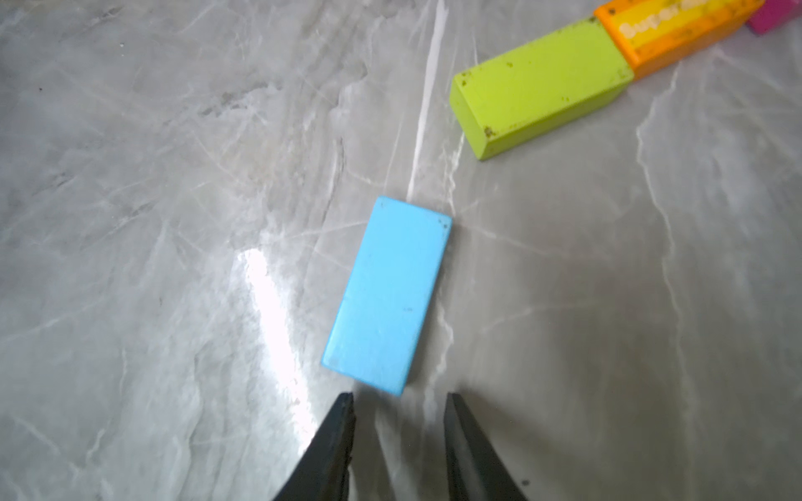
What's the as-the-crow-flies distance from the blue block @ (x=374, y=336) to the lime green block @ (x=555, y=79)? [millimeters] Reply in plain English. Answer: Measured point to point, the blue block @ (x=374, y=336) and the lime green block @ (x=555, y=79) are 110 millimeters apart.
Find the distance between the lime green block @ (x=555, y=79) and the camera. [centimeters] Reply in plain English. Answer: The distance between the lens and the lime green block @ (x=555, y=79) is 10.6 centimeters.
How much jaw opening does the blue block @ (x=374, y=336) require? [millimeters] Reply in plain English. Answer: The physical width of the blue block @ (x=374, y=336) comes out to 28 millimeters.
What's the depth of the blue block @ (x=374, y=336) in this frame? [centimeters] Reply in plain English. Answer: Seen from the camera, the blue block @ (x=374, y=336) lies at a depth of 9.3 centimeters.
